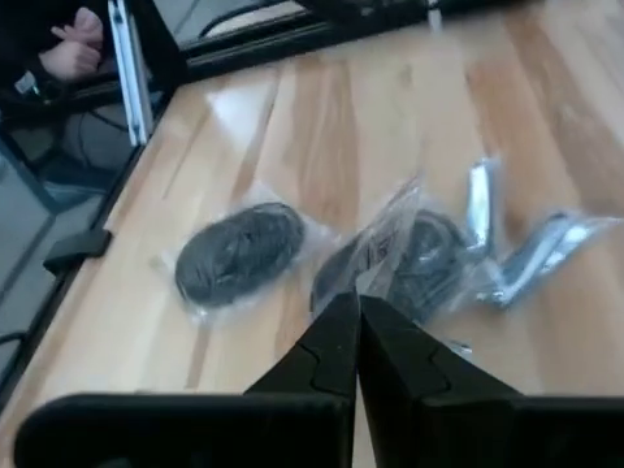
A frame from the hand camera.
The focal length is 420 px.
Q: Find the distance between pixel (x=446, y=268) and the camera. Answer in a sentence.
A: That's 0.229m.
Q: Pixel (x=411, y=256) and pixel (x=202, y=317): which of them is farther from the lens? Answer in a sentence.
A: I think pixel (x=202, y=317).
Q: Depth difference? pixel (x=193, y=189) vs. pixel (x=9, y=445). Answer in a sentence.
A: I'd say 0.116m.
